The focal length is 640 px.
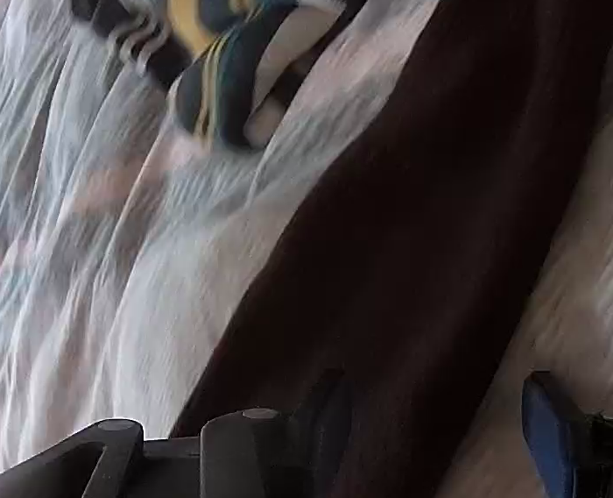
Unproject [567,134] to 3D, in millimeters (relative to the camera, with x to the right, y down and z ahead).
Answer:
(60, -26, 143)

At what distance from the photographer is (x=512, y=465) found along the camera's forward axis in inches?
5.71

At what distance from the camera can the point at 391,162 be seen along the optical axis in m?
0.18

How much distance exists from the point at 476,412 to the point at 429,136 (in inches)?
2.82

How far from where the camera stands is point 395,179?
17.7 centimetres

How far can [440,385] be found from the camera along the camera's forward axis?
15.5cm

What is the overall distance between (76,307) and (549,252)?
0.29 metres

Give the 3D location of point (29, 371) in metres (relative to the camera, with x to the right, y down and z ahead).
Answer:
(-0.194, 0.084, 0.429)

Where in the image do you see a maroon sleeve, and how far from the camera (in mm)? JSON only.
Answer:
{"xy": [438, 148], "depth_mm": 170}

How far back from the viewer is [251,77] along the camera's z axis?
246mm

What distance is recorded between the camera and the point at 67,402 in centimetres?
36.4

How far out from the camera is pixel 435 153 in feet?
0.56

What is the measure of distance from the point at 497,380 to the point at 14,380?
40.7 centimetres

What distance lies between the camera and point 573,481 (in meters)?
0.09
